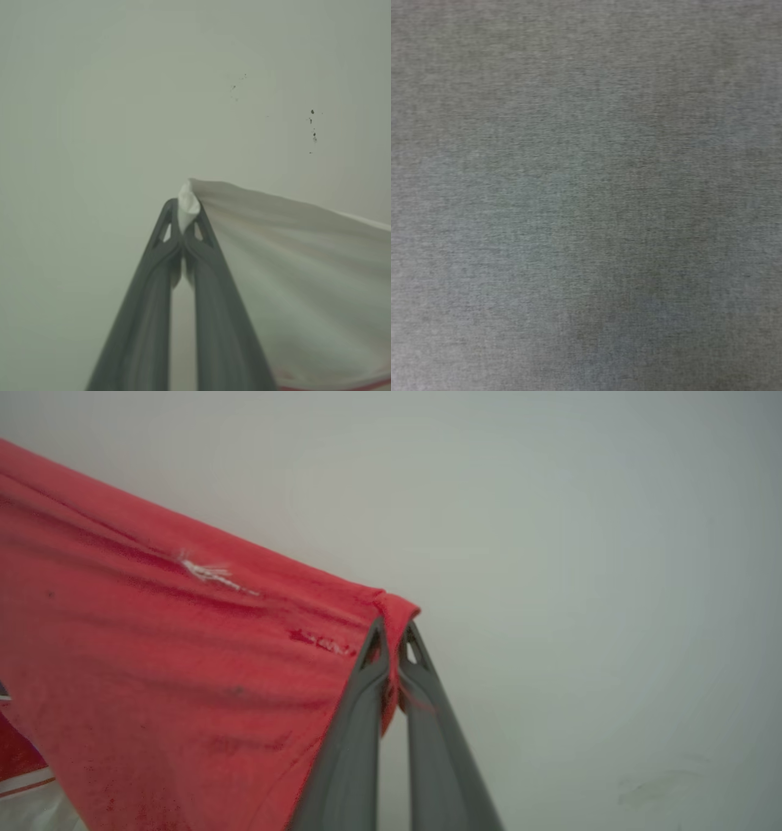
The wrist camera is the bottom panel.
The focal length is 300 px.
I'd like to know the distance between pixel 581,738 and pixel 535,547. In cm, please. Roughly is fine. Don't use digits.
Twenty-one centimetres
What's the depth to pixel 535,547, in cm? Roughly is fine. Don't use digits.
Twenty-four centimetres
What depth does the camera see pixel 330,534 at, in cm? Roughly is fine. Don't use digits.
Twenty-five centimetres
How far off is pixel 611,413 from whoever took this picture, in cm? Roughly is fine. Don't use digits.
Twenty-two centimetres
